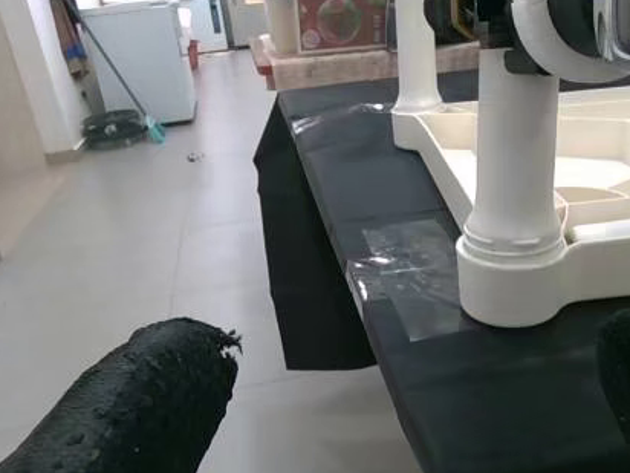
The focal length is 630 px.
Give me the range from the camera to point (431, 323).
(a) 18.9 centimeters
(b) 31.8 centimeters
(b)
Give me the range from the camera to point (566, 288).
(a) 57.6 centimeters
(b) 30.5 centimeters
(b)
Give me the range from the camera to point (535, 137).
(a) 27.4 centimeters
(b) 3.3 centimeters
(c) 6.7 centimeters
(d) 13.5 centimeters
(a)
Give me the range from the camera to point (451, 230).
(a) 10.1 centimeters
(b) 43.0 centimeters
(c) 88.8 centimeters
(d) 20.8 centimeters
(b)
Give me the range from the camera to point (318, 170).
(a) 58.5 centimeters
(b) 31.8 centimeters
(a)
